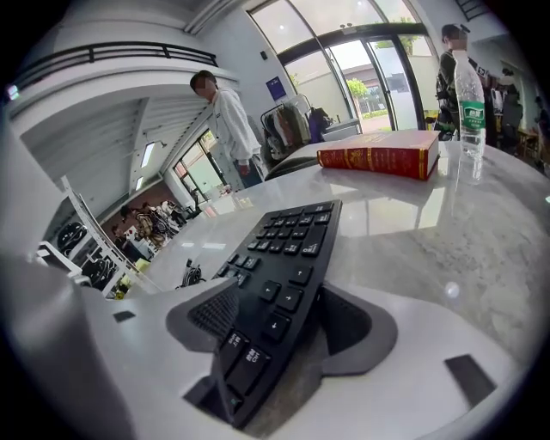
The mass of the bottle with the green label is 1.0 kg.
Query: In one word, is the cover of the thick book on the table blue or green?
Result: Red.
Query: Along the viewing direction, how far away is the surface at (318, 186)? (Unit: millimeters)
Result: 284 mm
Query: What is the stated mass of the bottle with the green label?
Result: 1.0 kg.
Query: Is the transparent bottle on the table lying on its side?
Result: No, the bottle is standing upright.
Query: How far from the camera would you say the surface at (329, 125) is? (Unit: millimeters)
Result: 2035 mm
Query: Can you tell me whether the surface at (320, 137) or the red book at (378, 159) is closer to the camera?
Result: the red book at (378, 159)
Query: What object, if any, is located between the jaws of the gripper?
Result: A black keyboard.
